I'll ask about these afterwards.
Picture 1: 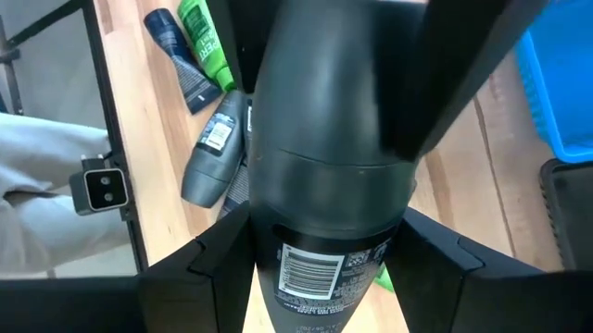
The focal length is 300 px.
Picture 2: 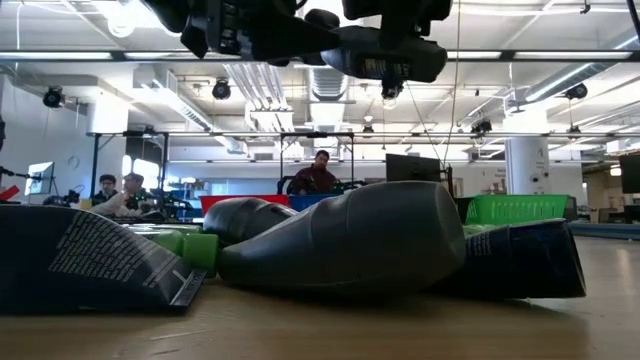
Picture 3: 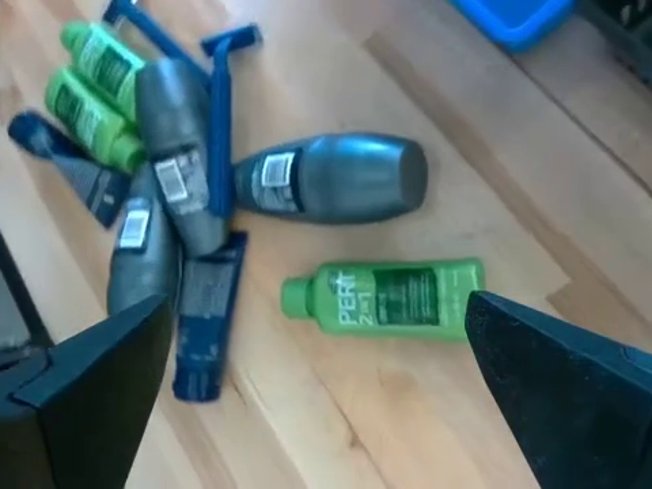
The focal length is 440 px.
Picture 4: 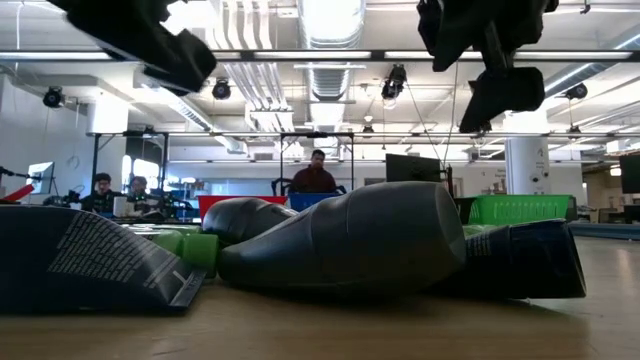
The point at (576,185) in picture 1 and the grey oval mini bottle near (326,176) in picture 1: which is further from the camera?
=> The point at (576,185) in picture 1.
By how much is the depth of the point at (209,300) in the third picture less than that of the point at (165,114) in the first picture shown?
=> 7.4 cm.
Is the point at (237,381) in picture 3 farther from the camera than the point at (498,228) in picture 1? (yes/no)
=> Yes.
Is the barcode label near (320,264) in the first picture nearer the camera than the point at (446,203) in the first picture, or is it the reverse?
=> The barcode label near (320,264) in the first picture.
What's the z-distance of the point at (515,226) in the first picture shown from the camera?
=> 22.6 cm.
